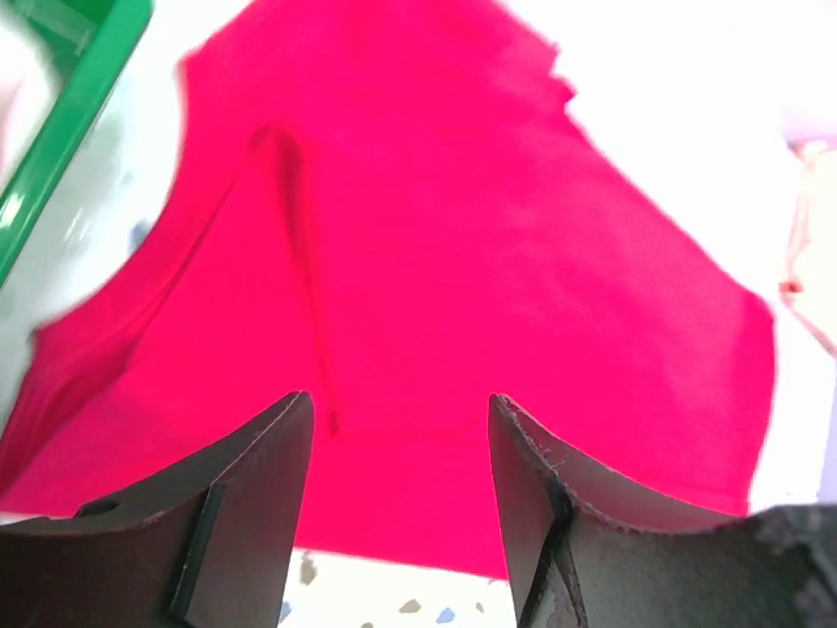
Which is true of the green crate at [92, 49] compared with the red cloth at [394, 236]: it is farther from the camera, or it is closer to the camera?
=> Closer
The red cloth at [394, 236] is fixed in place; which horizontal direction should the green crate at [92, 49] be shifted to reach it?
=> Right
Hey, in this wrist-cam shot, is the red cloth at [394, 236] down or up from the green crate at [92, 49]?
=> Down
